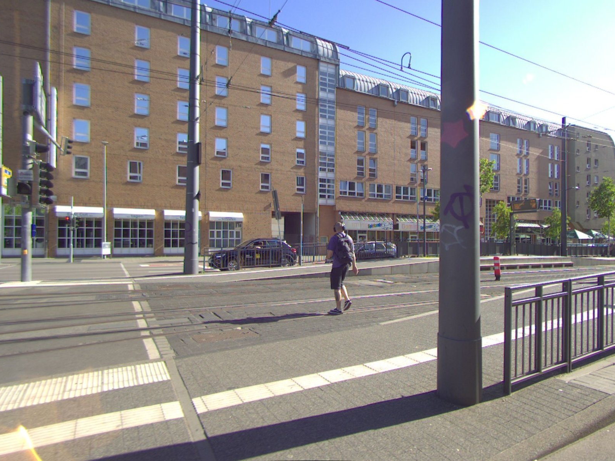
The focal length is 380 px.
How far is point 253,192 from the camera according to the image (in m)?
36.7

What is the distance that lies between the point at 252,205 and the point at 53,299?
93.6 feet

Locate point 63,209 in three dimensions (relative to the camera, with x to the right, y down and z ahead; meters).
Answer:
(-18.70, -1.56, 29.38)

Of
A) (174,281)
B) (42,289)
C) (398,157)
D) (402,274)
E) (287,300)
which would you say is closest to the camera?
(287,300)

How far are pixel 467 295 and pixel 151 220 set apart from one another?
109 ft

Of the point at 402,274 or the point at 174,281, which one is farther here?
the point at 402,274

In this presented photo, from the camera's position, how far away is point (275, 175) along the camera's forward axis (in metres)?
37.8

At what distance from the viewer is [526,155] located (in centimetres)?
5636

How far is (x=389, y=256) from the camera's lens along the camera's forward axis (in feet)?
61.8

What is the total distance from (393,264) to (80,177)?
26.6 metres

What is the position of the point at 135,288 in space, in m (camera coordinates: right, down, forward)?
(-4.65, 1.51, 10.33)

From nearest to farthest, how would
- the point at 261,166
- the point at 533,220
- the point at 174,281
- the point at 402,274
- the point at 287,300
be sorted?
1. the point at 287,300
2. the point at 174,281
3. the point at 402,274
4. the point at 261,166
5. the point at 533,220

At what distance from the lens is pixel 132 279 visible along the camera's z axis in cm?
1186

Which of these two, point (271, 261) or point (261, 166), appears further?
point (261, 166)

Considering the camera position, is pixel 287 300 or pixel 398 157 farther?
pixel 398 157

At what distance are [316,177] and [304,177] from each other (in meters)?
1.36

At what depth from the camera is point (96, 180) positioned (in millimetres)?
30759

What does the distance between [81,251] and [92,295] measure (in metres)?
24.8

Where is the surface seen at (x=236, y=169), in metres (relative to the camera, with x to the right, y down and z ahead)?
(-6.70, -5.54, 36.01)

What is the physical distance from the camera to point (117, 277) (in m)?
12.7

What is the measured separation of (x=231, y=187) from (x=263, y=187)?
10.6 feet

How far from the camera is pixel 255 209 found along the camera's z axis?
36760 millimetres

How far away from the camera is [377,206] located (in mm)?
43540
